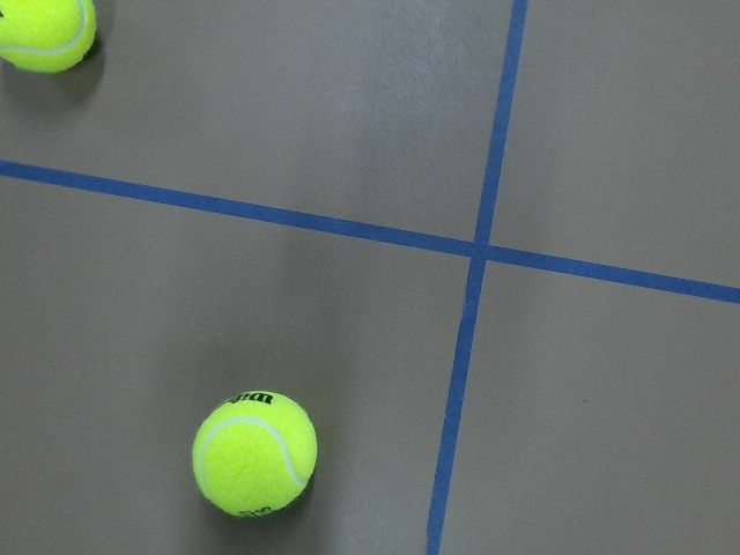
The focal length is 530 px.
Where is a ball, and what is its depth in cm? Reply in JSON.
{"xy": [256, 448], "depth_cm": 28.1}
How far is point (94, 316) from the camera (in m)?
0.349
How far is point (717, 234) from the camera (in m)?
0.354
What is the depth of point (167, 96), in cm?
36.1
